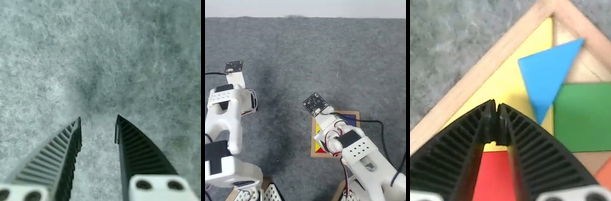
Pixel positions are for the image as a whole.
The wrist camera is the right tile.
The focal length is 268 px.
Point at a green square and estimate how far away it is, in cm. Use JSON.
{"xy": [585, 116], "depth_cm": 14.7}
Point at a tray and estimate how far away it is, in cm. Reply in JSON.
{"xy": [477, 77], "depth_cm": 14.2}
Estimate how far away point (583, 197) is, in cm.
7.3
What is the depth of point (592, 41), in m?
0.147
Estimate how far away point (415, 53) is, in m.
0.146
